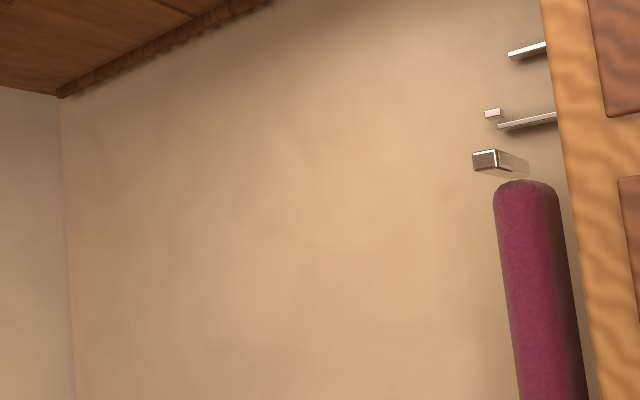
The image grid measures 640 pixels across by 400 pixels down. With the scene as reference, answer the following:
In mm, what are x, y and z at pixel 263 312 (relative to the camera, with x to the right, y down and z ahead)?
(-195, 388, 1702)

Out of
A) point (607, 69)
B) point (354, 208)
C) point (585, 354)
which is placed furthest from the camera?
point (354, 208)

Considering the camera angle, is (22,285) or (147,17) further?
(22,285)

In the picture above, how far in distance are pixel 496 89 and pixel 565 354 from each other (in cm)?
67.8

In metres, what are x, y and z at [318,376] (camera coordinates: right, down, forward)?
(-0.005, 0.560, 1.568)

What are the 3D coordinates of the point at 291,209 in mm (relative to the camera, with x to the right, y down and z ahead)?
(-95, 32, 1641)

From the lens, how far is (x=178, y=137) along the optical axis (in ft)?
6.462

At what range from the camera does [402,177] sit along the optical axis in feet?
4.642

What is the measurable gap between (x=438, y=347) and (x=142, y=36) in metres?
1.572

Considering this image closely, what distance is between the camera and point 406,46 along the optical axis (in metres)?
1.415

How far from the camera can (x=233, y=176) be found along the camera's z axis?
1794 millimetres

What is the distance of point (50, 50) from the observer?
197.1cm

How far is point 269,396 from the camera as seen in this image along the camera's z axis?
168.1 cm

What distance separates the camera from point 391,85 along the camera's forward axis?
1439 millimetres

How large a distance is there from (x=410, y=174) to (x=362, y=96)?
0.288 meters

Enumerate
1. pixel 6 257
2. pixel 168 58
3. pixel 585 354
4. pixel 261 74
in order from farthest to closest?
pixel 6 257
pixel 168 58
pixel 261 74
pixel 585 354

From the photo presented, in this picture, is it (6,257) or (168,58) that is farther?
(6,257)

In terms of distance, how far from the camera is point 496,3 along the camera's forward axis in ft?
4.177

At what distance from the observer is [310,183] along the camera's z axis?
62.93 inches

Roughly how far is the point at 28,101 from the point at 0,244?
27.93 inches

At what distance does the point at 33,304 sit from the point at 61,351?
0.884 ft

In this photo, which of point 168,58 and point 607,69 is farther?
point 168,58

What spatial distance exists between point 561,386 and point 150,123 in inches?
69.87
